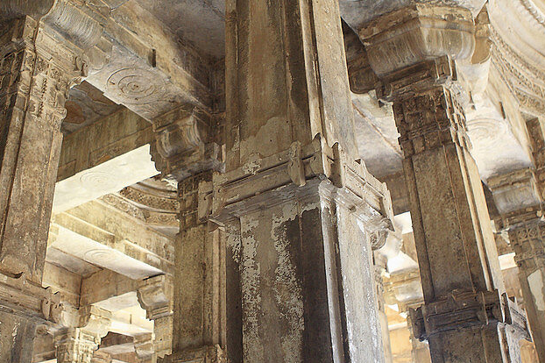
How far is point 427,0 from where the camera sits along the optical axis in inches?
238

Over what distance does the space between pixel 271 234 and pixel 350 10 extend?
146 inches

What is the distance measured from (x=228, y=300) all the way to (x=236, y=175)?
1.95 feet

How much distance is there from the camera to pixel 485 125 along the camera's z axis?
7730 millimetres

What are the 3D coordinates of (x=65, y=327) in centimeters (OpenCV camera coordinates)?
(-395, 277, 1186)

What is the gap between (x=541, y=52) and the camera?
9.80 meters

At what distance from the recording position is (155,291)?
1080 centimetres

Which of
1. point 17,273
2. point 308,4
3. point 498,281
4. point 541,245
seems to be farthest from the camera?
point 541,245

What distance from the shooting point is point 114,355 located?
16.1m

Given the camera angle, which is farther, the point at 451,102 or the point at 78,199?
the point at 78,199

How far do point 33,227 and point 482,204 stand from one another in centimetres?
375

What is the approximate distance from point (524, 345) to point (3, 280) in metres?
11.7

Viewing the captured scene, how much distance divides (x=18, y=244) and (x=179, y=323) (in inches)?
86.9

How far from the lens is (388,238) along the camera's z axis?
943 centimetres

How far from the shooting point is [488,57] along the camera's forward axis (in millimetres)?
6463

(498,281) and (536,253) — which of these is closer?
(498,281)

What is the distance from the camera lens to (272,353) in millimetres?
2780

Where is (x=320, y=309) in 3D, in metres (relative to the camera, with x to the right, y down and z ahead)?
(0.20, 0.54, 2.71)

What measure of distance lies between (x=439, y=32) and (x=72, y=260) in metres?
8.40

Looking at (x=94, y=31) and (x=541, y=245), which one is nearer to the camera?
(x=94, y=31)

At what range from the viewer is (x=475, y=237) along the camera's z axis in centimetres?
527

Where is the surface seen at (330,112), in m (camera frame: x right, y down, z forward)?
(0.29, -0.35, 3.21)

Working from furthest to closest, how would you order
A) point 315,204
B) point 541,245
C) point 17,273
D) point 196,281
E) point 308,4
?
point 541,245
point 196,281
point 17,273
point 308,4
point 315,204
